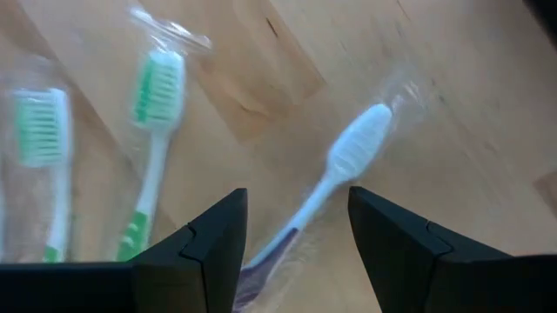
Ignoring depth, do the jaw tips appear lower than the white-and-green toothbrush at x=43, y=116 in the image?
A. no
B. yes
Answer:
B. yes
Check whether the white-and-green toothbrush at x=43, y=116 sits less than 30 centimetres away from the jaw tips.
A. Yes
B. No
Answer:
A. Yes
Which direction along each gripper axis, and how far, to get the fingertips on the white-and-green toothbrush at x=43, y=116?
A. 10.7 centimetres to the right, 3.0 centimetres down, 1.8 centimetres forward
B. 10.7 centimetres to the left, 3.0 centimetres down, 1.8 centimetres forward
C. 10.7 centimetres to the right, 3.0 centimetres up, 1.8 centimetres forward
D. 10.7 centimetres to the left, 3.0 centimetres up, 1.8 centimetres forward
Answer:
D. 10.7 centimetres to the left, 3.0 centimetres up, 1.8 centimetres forward
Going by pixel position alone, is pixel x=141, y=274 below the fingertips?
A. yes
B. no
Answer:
A. yes
